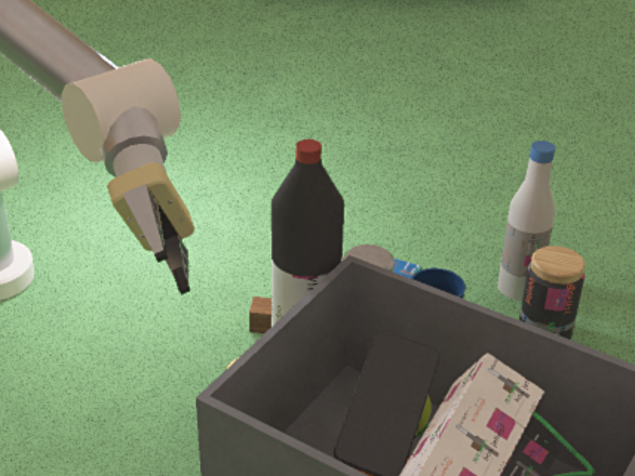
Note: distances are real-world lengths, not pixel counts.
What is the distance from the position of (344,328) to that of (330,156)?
0.554 meters

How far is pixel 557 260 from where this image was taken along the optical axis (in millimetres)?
1305

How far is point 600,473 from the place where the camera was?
116.1 cm

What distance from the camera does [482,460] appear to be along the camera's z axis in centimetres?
94.7

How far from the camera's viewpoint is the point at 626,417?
1.102 meters

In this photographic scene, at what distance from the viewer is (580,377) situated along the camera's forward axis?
1110 millimetres

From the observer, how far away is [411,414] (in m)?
1.053

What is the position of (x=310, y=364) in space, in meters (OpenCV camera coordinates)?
(-0.008, 0.151, 1.211)

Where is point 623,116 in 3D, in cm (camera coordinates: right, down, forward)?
(56.1, -22.3, 189.2)

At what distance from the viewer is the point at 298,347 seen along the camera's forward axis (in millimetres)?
1167

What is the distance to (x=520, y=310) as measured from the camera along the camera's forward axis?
4.649 feet

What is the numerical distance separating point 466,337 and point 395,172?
0.588m

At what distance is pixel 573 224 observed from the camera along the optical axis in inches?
62.81

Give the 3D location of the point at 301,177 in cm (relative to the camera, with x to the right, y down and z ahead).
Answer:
(-1.8, -7.0, 116.4)
